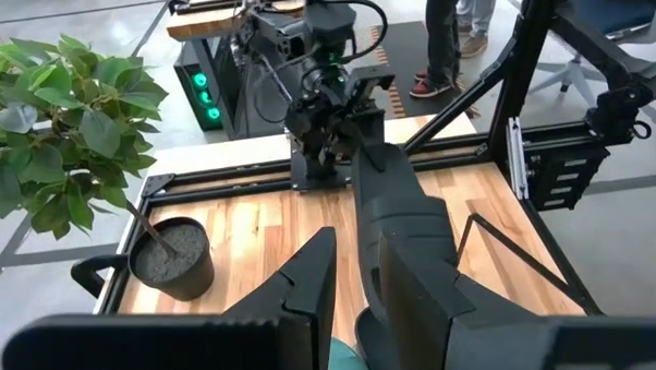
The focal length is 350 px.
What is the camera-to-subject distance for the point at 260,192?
74.7cm

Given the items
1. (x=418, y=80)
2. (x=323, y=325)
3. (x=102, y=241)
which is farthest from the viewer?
(x=418, y=80)

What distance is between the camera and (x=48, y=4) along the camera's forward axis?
4648mm

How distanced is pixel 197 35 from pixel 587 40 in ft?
4.702

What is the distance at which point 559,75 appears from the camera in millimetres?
2224

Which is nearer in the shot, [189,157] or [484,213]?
[484,213]

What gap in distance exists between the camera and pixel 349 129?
498 millimetres

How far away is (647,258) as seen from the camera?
1.365 metres

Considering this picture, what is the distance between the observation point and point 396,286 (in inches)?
3.38

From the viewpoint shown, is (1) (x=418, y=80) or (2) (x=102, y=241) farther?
(1) (x=418, y=80)

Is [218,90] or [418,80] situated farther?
[418,80]

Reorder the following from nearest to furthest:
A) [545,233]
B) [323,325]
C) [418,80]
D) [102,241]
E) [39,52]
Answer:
[323,325] < [39,52] < [545,233] < [102,241] < [418,80]

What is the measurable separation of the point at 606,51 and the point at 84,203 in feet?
2.818

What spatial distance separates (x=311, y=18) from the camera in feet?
1.553

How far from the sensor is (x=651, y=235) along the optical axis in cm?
142.8

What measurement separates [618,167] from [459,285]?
214.8cm

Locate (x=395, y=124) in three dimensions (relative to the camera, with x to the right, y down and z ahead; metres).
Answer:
(0.160, -0.144, 0.844)

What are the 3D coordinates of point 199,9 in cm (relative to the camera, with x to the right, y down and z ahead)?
(-58.6, -80.4, 160.8)

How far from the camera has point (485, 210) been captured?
655 mm

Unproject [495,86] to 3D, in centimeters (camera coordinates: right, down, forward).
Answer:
(29.3, -17.2, 61.2)

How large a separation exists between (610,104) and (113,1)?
18.139 feet

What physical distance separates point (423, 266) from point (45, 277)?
221.9 centimetres

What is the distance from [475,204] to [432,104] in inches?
63.66
